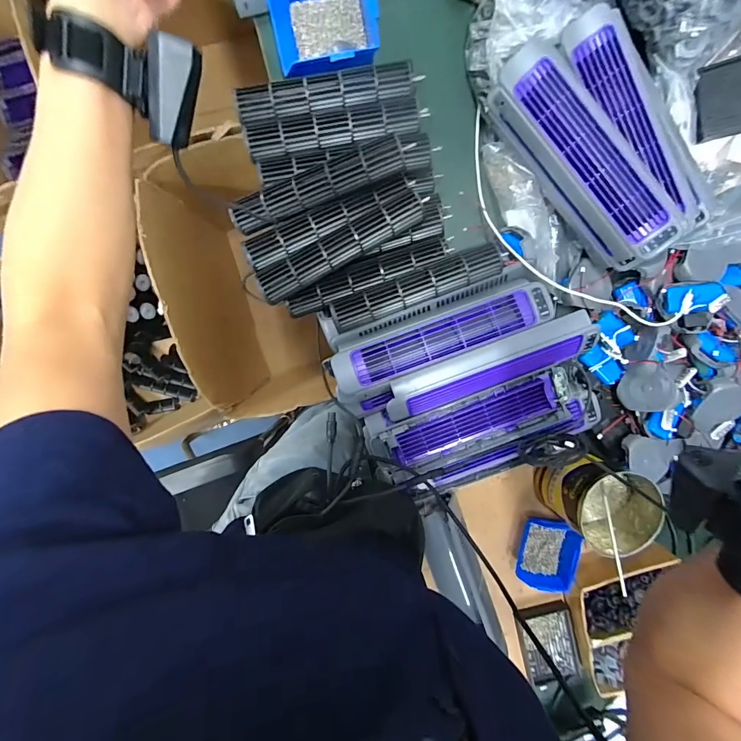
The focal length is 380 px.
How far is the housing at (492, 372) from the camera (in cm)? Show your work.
Endpoints: (385, 406), (597, 328)
True size ≈ 30.8 cm
Size in pixels = √((597 - 385)² + (406 - 328)²) = 226 px
Distance from the camera = focal length · true size / size in pixels = 380 · 30.8 / 226 = 51.8 cm
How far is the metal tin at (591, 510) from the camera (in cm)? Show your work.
Endpoints: (537, 467), (634, 554)
True size ≈ 19.8 cm
Size in pixels = √((634 - 537)² + (554 - 467)²) = 130 px
Distance from the camera = focal length · true size / size in pixels = 380 · 19.8 / 130 = 57.9 cm
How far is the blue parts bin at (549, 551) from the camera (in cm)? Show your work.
Endpoints: (555, 519), (540, 592)
True size ≈ 12.5 cm
Size in pixels = √((555 - 540)² + (592 - 519)²) = 75 px
Distance from the camera = focal length · true size / size in pixels = 380 · 12.5 / 75 = 63.3 cm
